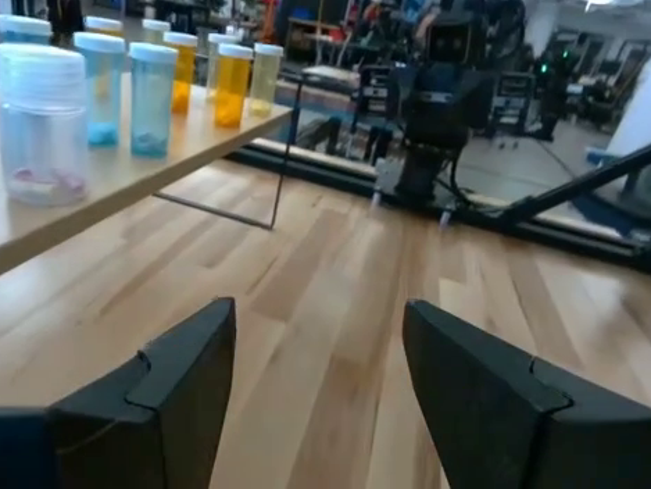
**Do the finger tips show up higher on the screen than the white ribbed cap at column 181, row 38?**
no

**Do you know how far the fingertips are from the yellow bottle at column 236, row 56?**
28.5 centimeters

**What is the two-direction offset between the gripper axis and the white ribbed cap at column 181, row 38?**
left: 9.5 centimeters, up: 8.6 centimeters

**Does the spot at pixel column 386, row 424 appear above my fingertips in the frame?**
no

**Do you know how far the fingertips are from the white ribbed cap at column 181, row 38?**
31.4 centimeters

